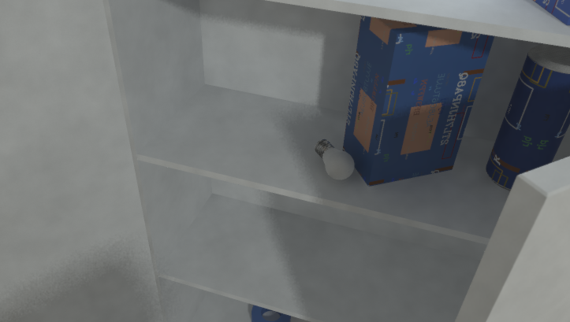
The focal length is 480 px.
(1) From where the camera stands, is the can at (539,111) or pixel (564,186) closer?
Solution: pixel (564,186)
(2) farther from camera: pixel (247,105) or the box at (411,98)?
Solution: pixel (247,105)
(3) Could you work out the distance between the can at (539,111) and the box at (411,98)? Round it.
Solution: 11 centimeters
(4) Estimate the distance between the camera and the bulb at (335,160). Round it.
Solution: 45 centimeters
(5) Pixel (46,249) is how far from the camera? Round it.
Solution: 48 centimeters
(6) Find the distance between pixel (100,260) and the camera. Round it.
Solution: 53 centimeters
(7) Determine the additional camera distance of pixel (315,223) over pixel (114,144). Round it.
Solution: 21 centimeters
